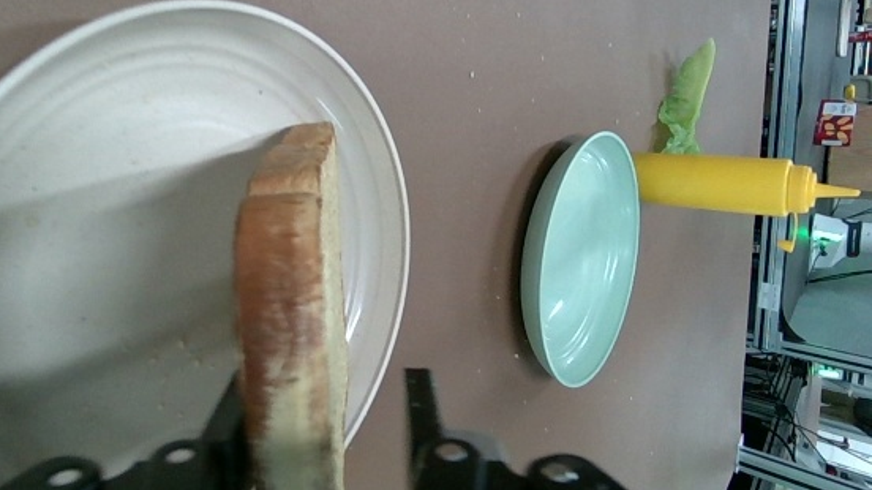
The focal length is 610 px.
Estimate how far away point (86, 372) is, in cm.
19.1
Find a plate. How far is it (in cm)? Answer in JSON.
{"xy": [578, 258], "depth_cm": 51.0}
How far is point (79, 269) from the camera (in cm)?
18.6
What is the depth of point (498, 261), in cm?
42.0
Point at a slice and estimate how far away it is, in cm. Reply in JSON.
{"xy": [288, 252], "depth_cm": 10.8}
